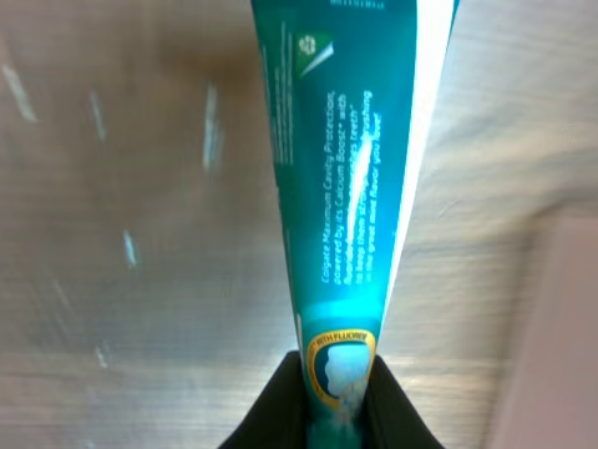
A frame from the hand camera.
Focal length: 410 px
Which is more close to camera, pixel (x=364, y=373) or pixel (x=462, y=226)?
pixel (x=364, y=373)
Depth estimate for the teal printed toothpaste tube at (x=344, y=187), please. (Unit: millimetres) A rough figure will do.
61 mm
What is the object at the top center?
A teal Colgate toothpaste tube.
What distance is there between pixel (x=464, y=400) and the teal printed toothpaste tube at (x=344, y=187) (millimetres)? A rough figure will do.
202 mm
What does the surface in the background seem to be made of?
It seems to be made of wood, or something with a wood-grain look.
For the log: distance between pixel (x=495, y=419) and pixel (x=80, y=142) (millimetres)? A rough figure will do.
245 mm
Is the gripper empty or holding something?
The gripper is closed on an object and holding it.
